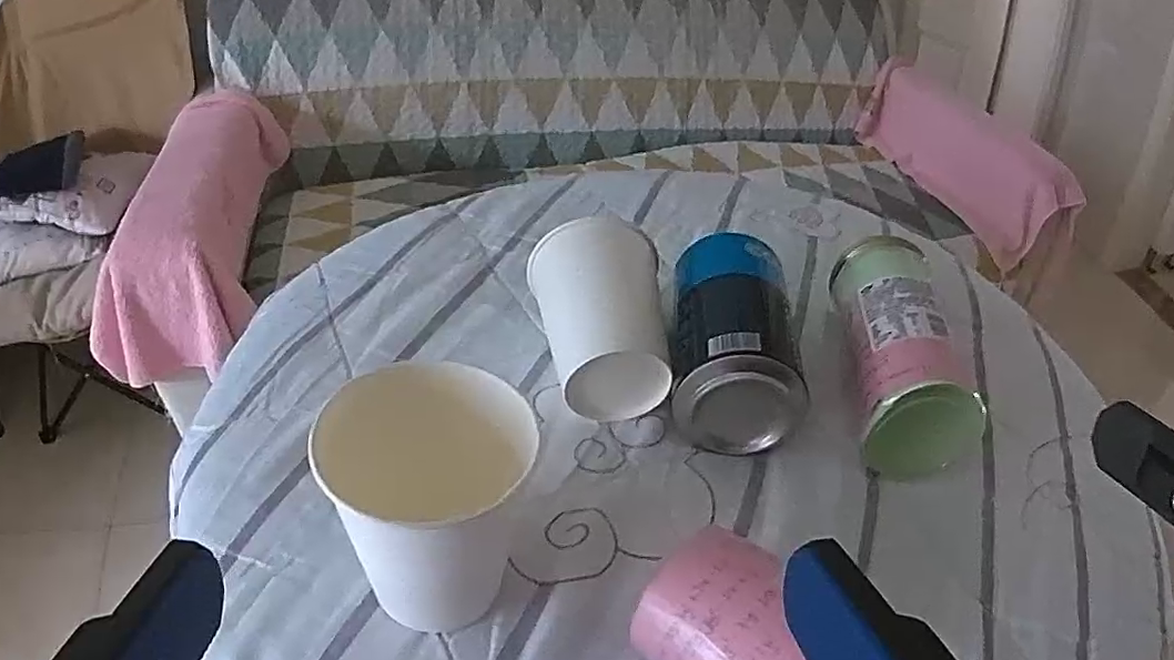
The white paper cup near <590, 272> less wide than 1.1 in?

no

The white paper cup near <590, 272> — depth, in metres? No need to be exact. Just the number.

0.33

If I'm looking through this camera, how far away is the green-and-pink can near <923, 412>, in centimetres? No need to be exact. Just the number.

26

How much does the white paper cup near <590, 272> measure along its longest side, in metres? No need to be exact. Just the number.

0.10

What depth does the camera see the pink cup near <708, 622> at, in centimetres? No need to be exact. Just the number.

20

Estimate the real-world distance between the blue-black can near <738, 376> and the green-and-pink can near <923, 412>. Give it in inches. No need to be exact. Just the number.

4

